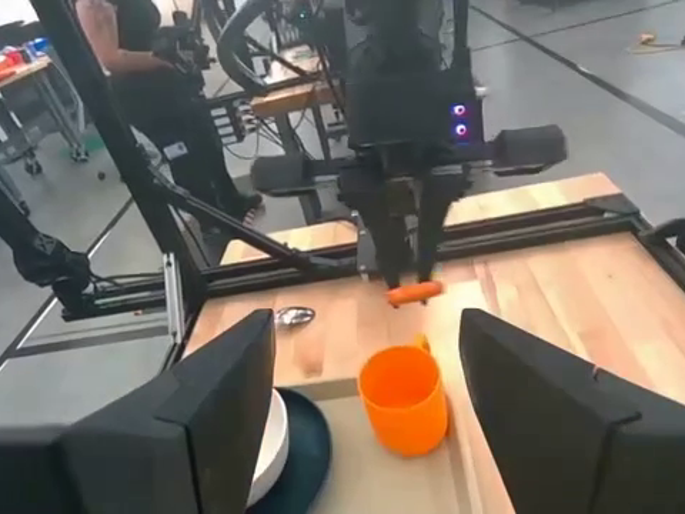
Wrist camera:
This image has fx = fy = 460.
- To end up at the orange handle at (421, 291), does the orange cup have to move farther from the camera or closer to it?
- closer
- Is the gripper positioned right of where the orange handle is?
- no
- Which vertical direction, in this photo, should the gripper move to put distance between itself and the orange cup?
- up
